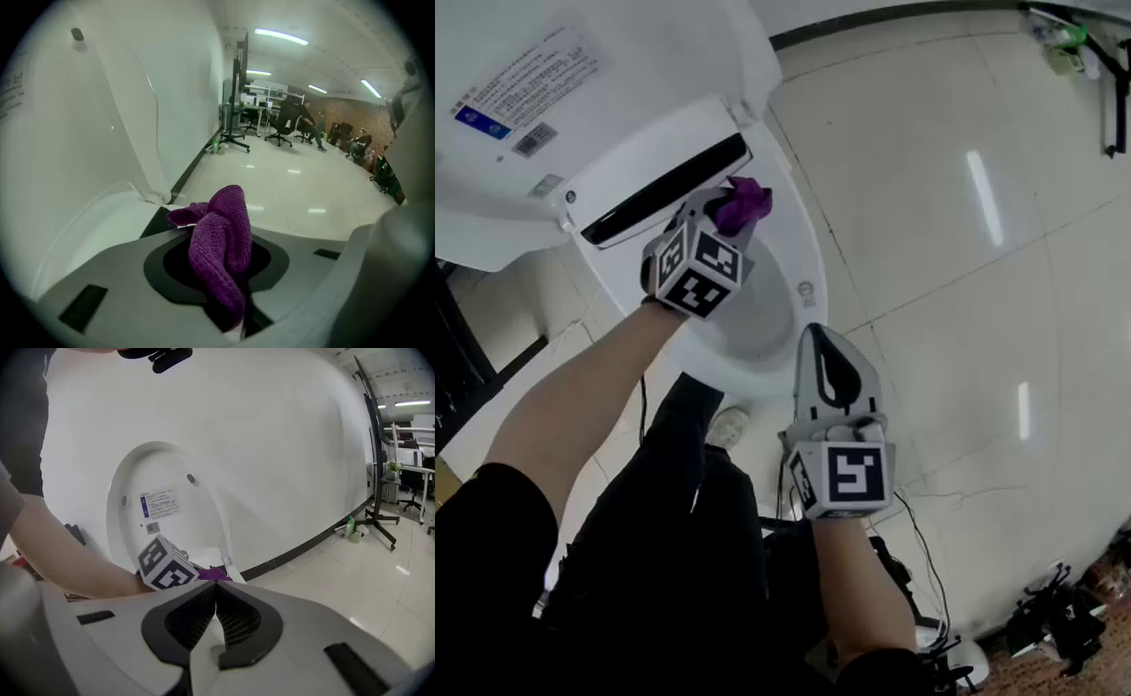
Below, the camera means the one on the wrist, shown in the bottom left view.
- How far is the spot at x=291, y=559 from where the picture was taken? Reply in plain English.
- Approximately 36.7 in.
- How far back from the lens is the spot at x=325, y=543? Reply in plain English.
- I'd estimate 37.3 in.
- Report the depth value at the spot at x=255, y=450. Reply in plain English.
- Around 24.1 in.
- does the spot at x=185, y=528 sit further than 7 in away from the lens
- Yes
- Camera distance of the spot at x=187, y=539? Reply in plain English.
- The camera is 17.2 in from the spot at x=187, y=539.
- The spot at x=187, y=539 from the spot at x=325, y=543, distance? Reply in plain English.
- That's roughly 53.0 in.
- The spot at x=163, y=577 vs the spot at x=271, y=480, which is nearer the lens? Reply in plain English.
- It looks like the spot at x=163, y=577 is nearer.
